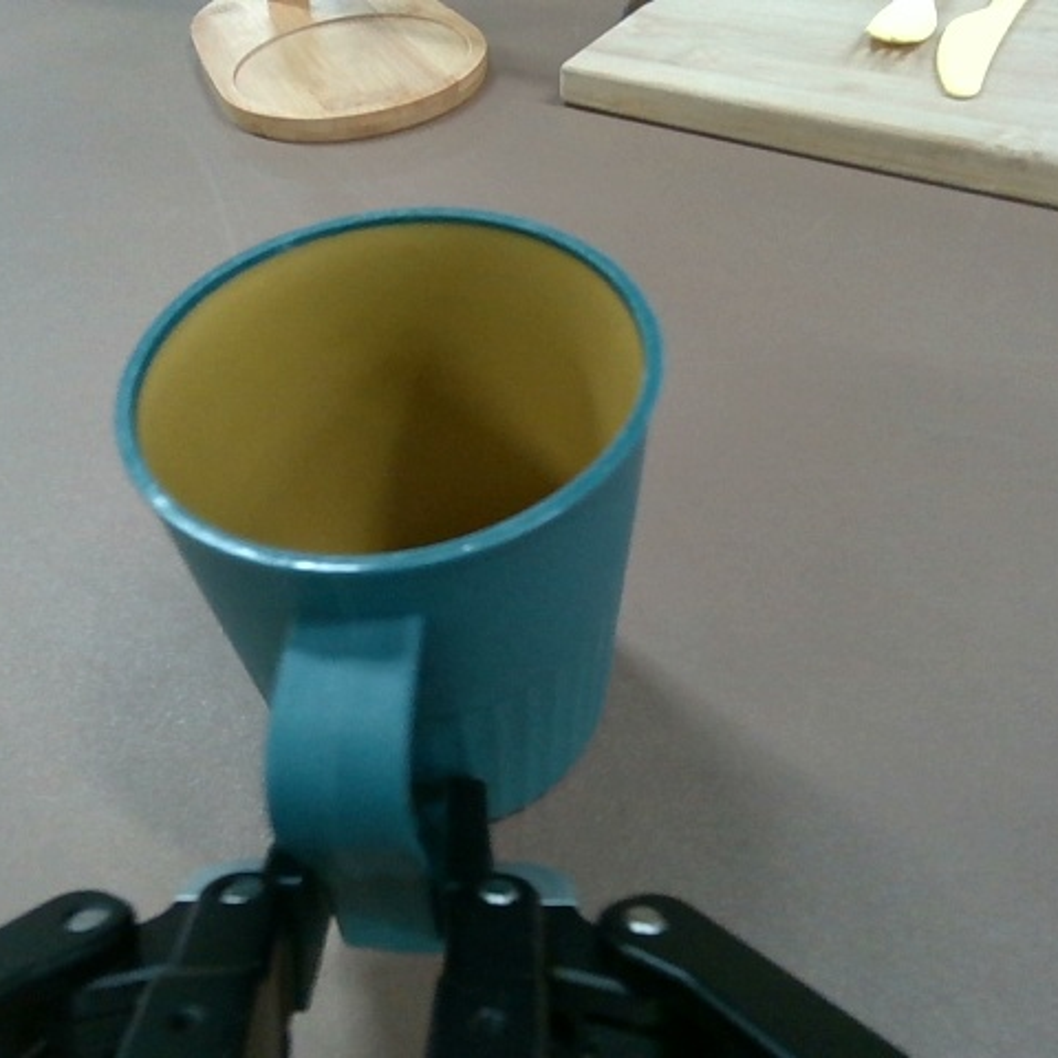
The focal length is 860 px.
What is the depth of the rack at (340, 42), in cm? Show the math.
Physical size ≈ 14.7 cm
Opposite edges: (203, 71), (486, 71)
Size in pixels = 486 - 203 = 283 px
Depth = focal length × physical size / size in pixels = 860 × 14.7 / 283 = 44.7 cm
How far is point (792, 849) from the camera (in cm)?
17.1
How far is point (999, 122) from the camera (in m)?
0.315
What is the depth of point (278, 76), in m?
0.427
